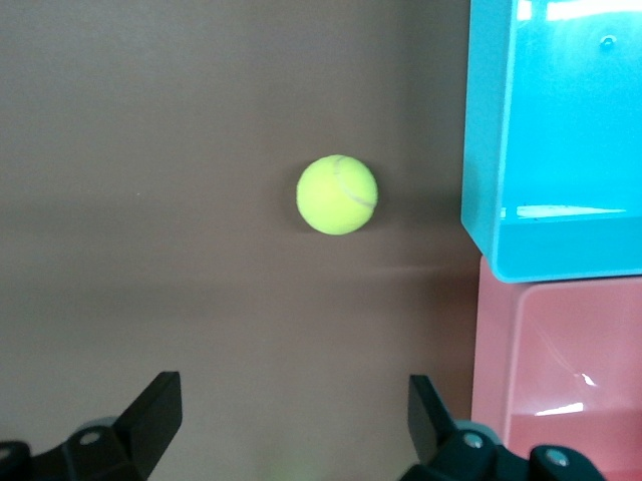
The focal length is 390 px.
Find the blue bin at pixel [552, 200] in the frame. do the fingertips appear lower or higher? lower
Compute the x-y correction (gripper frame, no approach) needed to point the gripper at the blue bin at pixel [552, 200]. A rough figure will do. 23 centimetres to the right, 7 centimetres up
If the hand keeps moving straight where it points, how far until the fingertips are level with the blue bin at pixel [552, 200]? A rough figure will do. about 21 centimetres
